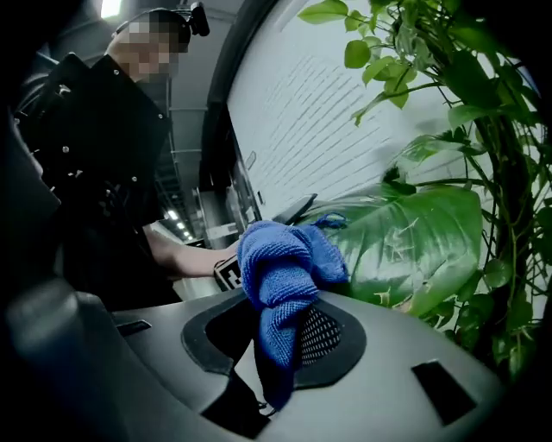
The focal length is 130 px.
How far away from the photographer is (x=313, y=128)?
74.5 centimetres

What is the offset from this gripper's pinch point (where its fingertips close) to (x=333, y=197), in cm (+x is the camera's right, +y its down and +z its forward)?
(36.1, -19.8, 67.4)

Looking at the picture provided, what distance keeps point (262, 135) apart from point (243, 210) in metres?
1.70

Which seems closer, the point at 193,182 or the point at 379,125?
the point at 379,125

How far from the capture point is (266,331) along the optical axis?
6.8 centimetres

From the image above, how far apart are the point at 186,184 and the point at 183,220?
2084mm

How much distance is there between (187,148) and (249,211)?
1.90 meters

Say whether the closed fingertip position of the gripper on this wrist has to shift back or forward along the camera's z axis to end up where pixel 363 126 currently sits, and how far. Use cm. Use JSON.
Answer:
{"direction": "forward", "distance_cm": 40.4}

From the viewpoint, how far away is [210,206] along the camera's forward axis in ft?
10.45

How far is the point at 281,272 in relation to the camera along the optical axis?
76 millimetres

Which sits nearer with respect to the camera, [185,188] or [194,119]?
[194,119]

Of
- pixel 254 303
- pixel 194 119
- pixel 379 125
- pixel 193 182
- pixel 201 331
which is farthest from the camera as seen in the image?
pixel 193 182

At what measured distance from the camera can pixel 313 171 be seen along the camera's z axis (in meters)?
0.85

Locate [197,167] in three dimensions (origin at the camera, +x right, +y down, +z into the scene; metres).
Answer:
(-2.048, -1.353, 2.943)

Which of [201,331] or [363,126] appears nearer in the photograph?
[201,331]

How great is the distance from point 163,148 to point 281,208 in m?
3.29

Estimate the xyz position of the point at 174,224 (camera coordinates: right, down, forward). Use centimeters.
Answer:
(-426.6, 19.3, 462.1)

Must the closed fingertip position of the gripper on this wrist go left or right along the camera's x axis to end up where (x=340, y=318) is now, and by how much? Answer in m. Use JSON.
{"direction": "right", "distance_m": 0.040}

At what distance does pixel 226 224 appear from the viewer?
3.28 meters

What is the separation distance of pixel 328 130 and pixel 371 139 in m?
0.27

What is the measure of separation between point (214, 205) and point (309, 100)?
10.508ft

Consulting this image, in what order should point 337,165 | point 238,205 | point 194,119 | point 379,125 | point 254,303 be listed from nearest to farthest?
point 254,303, point 379,125, point 337,165, point 194,119, point 238,205

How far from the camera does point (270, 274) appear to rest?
7.7cm

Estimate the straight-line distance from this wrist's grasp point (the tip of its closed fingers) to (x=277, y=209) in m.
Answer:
1.21

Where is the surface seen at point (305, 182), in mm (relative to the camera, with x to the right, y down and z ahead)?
(210, -277, 929)

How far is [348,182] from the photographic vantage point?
0.68m

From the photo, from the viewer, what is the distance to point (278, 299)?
0.224 ft
